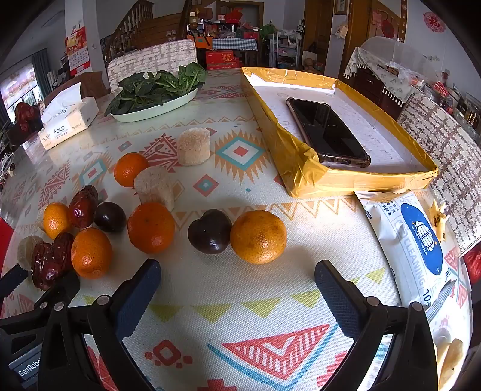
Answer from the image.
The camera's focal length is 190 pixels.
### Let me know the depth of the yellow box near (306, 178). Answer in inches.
I'd say 4.8 in.

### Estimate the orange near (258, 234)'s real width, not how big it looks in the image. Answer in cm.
Best guess: 3.2 cm.

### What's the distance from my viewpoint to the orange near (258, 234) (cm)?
9.7 cm from the camera.

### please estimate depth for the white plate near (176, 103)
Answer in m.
Around 0.246 m.

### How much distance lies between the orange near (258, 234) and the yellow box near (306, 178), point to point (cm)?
Around 5.7 cm, point to point.

